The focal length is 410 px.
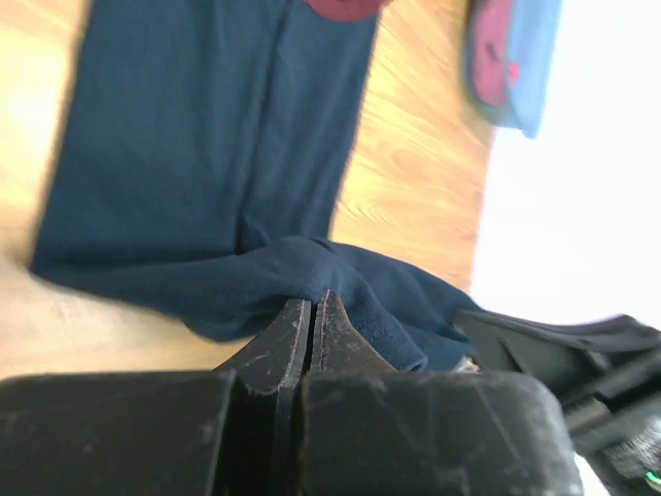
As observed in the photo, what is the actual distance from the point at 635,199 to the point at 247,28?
2.203 ft

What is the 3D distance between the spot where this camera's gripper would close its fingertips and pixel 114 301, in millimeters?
141

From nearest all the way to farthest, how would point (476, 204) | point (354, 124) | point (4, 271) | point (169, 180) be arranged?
point (4, 271)
point (169, 180)
point (354, 124)
point (476, 204)

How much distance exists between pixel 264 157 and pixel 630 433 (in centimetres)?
28.7

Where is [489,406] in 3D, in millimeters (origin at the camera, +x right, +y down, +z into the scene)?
(12, 12, 32)

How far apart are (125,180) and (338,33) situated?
22.2cm

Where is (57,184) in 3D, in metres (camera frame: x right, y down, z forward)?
(-0.139, -0.035, 0.201)

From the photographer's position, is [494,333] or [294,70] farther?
[294,70]

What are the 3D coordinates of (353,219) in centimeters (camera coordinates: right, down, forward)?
(2.0, -3.4, 39.8)

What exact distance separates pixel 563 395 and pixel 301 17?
1.054 feet

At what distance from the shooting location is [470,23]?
0.542 metres

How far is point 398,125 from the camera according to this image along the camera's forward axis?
437mm

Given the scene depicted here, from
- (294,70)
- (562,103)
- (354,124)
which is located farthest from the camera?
(562,103)

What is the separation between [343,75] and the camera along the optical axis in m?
0.353

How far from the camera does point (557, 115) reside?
72.4 cm

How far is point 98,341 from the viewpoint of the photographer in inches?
8.96

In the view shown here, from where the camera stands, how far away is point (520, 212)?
0.756 m

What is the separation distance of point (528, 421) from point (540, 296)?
79.4 centimetres

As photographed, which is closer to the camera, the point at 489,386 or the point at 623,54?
the point at 489,386

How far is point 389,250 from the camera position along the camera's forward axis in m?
0.460

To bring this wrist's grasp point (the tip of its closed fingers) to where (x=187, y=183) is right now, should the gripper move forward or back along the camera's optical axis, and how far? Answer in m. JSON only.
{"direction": "forward", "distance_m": 0.101}

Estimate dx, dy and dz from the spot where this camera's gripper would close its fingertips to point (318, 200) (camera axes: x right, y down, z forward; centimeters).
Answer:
(-0.7, -6.2, 20.2)

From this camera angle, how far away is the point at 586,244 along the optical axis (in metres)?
0.691

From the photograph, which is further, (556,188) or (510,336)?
(556,188)

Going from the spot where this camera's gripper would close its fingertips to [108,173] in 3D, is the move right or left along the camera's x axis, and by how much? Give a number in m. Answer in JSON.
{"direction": "left", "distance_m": 0.115}

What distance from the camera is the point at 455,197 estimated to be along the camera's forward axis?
0.584m

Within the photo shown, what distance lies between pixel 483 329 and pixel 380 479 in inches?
9.91
